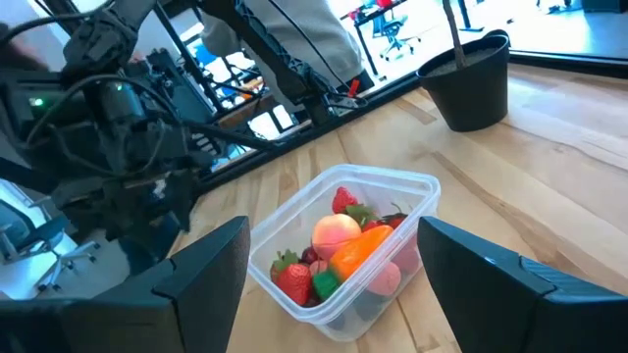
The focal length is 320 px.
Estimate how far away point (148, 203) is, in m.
0.373
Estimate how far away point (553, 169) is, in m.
0.328
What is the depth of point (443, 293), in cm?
9.2
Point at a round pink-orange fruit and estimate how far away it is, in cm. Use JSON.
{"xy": [337, 232], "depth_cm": 31.5}
